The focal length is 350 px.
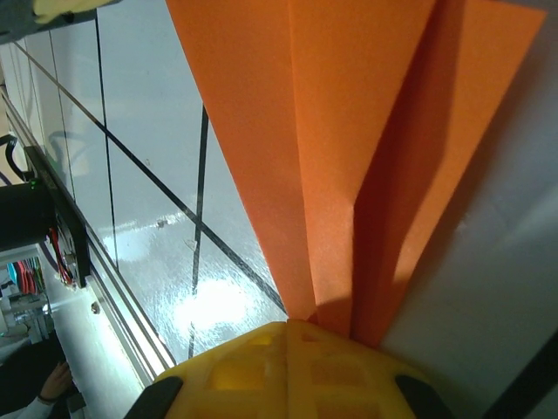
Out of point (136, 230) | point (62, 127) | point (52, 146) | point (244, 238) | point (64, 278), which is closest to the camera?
point (244, 238)

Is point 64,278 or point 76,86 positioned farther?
point 64,278

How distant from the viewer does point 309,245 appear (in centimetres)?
8.3

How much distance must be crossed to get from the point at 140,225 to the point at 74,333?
46.6 centimetres

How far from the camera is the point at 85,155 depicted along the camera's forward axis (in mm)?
231

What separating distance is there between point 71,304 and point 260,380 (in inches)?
20.07

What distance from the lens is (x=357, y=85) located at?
64mm

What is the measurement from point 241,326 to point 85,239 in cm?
23.4

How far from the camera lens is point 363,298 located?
0.251ft

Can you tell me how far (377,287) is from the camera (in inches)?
2.88

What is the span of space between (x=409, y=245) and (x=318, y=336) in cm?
3.1

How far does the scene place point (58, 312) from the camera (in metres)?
0.653

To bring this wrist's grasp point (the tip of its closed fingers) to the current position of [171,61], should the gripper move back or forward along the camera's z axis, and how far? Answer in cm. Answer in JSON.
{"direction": "forward", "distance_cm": 2.3}

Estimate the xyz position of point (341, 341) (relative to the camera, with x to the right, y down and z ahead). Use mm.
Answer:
(14, 29, 77)

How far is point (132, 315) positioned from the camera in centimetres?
23.0

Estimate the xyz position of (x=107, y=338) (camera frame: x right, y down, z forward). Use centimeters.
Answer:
(-16.3, 11.9, 32.5)

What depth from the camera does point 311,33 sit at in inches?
2.66

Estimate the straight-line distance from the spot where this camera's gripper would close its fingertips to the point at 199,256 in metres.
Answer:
0.054

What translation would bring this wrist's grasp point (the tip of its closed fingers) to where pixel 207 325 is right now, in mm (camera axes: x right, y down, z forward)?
(-31, 12, 48)

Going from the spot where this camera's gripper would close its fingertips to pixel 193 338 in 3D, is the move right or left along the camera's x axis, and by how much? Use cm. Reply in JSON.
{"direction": "left", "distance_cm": 4.1}

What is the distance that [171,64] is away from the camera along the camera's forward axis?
116mm

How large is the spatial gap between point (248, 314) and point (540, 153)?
9.3cm

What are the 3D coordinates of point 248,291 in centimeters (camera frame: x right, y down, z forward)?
(-1.0, 2.5, 11.2)

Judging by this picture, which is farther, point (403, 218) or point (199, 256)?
point (199, 256)

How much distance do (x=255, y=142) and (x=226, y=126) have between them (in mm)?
12

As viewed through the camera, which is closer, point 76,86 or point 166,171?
point 166,171

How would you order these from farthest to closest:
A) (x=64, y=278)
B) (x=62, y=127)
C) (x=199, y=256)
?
1. (x=64, y=278)
2. (x=62, y=127)
3. (x=199, y=256)
